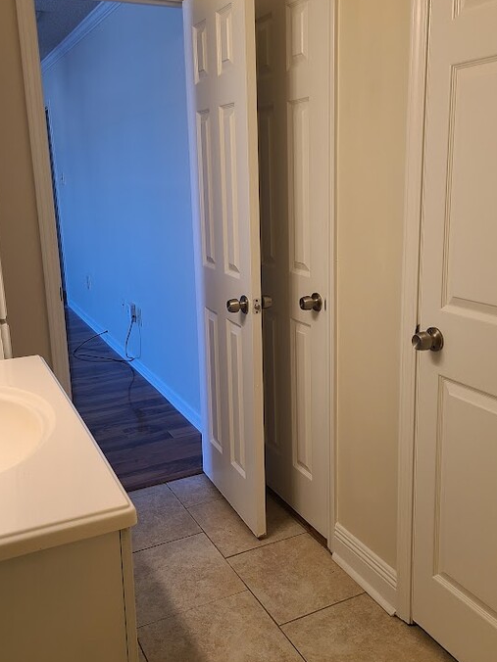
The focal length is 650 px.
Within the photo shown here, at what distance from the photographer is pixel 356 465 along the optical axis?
2179mm

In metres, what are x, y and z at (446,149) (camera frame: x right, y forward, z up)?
(0.49, 1.58, 0.45)

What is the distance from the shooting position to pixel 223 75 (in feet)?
7.31

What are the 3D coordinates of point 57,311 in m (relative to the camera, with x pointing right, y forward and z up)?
(-0.75, 2.58, 0.08)

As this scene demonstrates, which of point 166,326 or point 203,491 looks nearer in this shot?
point 203,491

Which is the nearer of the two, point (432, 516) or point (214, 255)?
point (432, 516)

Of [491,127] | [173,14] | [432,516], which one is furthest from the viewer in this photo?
[173,14]

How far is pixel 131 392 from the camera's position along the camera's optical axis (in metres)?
4.18

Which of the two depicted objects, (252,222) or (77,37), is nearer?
(252,222)

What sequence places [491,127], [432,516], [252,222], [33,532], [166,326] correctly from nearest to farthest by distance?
[33,532] < [491,127] < [432,516] < [252,222] < [166,326]

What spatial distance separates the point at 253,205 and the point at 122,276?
2869mm

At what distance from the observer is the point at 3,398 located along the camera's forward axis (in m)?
1.39

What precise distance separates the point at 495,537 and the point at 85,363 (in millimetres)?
3691

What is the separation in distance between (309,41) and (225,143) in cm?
45

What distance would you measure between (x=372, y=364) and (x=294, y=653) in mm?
865

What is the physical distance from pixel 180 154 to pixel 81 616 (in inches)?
107

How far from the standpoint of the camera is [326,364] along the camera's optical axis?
225 centimetres

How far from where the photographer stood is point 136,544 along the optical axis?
8.13ft

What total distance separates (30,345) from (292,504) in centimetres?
122

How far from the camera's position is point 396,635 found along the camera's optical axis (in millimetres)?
1967

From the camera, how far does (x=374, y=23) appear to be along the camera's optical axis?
177 centimetres

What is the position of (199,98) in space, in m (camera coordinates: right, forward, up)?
(-0.19, 2.49, 0.90)

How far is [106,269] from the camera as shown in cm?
530
